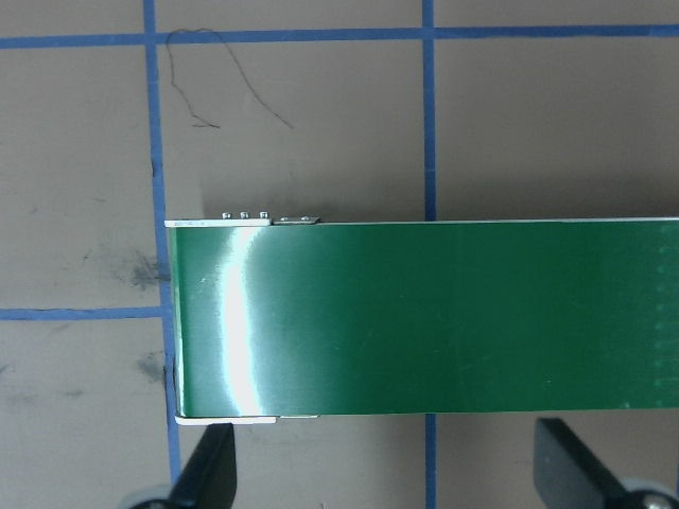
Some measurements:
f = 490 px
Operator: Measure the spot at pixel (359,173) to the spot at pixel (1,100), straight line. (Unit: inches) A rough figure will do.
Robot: 13 in
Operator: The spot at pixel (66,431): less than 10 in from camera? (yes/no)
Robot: No
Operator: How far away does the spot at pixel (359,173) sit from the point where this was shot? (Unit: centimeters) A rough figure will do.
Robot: 44 cm
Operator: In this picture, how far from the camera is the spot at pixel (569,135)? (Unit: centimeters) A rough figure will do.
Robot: 43 cm
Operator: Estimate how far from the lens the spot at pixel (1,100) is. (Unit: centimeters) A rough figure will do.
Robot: 43 cm
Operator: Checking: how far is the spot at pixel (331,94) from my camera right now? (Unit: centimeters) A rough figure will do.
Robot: 43 cm
